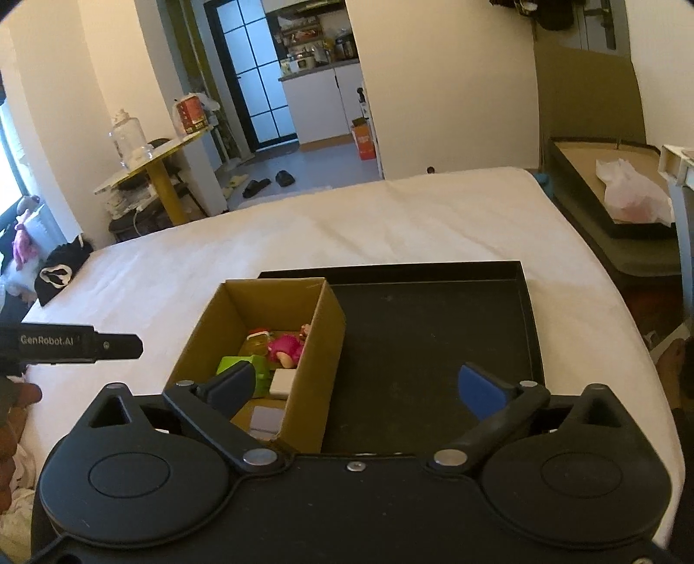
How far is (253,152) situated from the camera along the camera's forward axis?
3.224 meters

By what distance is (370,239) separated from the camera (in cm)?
60.4

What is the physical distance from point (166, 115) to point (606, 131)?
6.690 ft

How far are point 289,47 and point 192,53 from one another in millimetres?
1050

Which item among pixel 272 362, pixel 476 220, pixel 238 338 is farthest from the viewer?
pixel 476 220

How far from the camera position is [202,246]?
0.754 metres

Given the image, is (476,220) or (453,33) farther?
(453,33)

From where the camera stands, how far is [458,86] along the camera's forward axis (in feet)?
4.330

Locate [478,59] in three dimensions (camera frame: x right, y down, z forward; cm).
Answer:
(58.8, -110.3, 120.8)

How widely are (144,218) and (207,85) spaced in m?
2.203

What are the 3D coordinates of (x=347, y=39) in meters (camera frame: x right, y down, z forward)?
(-0.087, -2.185, 2.256)

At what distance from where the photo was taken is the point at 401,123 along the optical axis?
148.9 cm

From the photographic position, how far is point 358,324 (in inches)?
17.25

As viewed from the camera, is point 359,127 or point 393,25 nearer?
point 393,25

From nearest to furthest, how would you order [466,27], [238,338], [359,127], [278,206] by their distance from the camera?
[238,338], [278,206], [466,27], [359,127]

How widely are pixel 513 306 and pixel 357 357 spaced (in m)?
0.217

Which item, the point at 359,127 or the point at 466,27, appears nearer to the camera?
the point at 466,27

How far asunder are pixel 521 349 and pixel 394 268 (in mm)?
211

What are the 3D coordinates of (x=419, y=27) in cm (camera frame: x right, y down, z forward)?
(29.5, -122.4, 114.6)

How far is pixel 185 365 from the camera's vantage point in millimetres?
323

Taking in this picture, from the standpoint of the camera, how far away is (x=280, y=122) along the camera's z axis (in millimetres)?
3001

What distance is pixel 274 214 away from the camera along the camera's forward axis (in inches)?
30.80

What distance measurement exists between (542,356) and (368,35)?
5.103 ft
